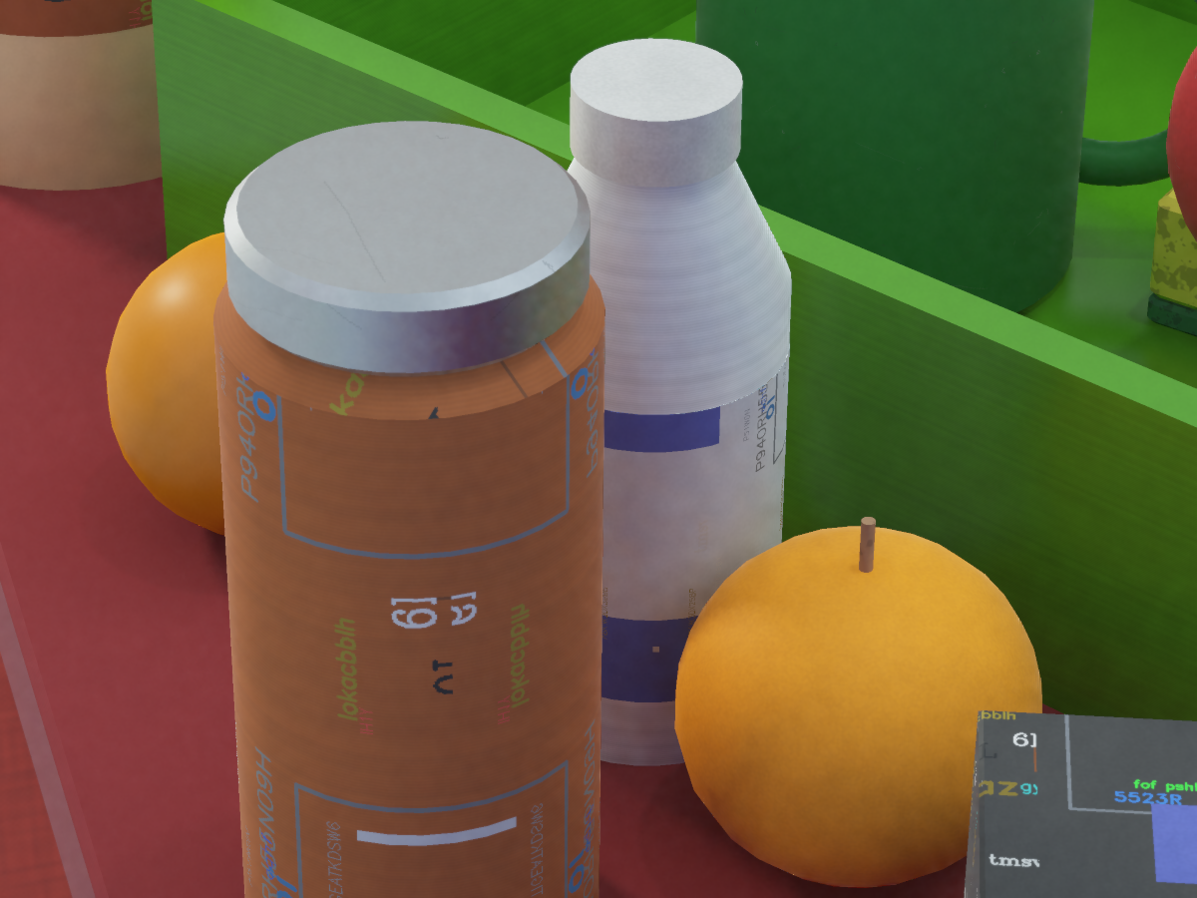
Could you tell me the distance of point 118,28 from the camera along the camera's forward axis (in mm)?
898

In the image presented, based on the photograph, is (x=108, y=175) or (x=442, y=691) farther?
(x=108, y=175)

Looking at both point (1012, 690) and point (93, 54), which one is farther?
point (93, 54)

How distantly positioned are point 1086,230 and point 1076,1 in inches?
3.13

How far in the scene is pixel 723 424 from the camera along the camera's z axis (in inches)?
27.72

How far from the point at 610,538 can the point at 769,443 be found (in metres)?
0.033

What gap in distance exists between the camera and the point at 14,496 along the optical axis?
815 mm

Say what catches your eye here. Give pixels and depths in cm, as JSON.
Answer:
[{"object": "jar", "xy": [414, 517], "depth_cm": 61.9}]

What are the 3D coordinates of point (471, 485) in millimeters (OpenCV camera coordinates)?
(-20, 6, 618)

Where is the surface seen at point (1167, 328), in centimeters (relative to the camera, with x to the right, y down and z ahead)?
(12.4, -2.6, 86.7)

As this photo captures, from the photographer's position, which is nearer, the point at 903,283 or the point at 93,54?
the point at 903,283

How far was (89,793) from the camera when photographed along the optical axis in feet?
2.410

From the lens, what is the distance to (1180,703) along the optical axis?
736mm

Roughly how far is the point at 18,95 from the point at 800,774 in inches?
12.27

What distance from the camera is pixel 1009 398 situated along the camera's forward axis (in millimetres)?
731

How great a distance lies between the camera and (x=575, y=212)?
2.042ft

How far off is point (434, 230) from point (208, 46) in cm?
23.5

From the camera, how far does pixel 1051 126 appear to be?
0.847 m
